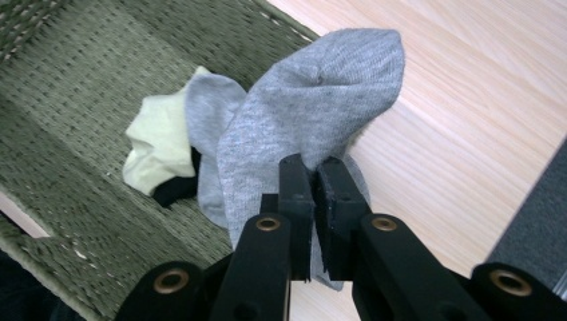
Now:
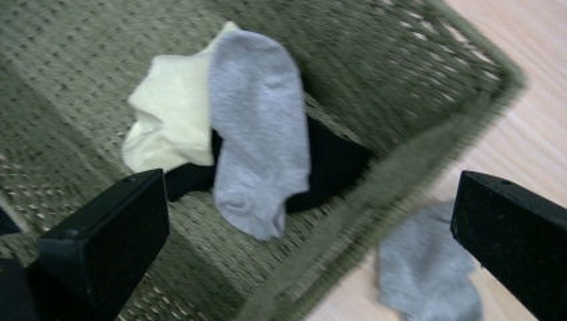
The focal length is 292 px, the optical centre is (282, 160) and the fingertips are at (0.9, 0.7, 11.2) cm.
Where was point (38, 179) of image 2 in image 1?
[56, 202]
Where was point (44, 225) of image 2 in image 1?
[66, 233]
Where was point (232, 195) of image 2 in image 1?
[212, 198]
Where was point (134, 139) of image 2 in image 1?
[132, 163]
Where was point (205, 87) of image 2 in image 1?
[183, 116]
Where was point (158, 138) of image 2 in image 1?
[151, 159]
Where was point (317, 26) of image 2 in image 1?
[266, 63]
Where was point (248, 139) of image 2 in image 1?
[218, 151]
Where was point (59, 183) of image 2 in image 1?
[72, 205]
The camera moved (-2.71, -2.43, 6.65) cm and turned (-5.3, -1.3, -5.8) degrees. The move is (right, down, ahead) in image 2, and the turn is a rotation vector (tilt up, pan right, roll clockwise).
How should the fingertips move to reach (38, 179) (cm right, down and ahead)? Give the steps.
Same point in image 1: (56, 202)
Lens distortion: small
Corrected for the turn = (56, 202) rotated by (5.3, 1.3, 5.8) degrees = (66, 152)
Shift in x = 66 - 38 = 28 px
Pixels from centre = 66 - 282 = -216 px
Depth = (focal length * move right - pixels from centre * move ahead) / shift = (292 * (-2.71) - (-216) * 6.65) / 28 = (-791.32 - (-1436.4)) / 28 = 645.08 / 28 = 23.0 cm
Right of the camera: about -19.5 cm
Down from the camera: about 1.6 cm
From the fingertips = (right, down, depth) - fingertips = (-19.5, 1.6, 23.0) - (0.9, 0.7, 11.2) = (-20.4, 0.9, 11.8) cm
Between the fingers? no
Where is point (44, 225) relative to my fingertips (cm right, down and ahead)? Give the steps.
Same point in image 1: (66, 233)
Lens distortion: small
Corrected for the turn = (66, 233) rotated by (5.3, 1.3, 5.8) degrees = (74, 183)
Shift in y = 183 - 225 = -42 px
Pixels from centre = 183 - 160 = 23 px
Depth = (focal length * move down - pixels from centre * move ahead) / shift = (292 * (-2.43) - 23 * 6.65) / (-42) = (-709.56 - 152.95) / (-42) = -862.51 / (-42) = 20.5 cm
Right of the camera: about -16.9 cm
Down from the camera: about 4.6 cm
From the fingertips = (right, down, depth) - fingertips = (-16.9, 4.6, 20.5) - (0.9, 0.7, 11.2) = (-17.8, 3.9, 9.3) cm
Between the fingers? no
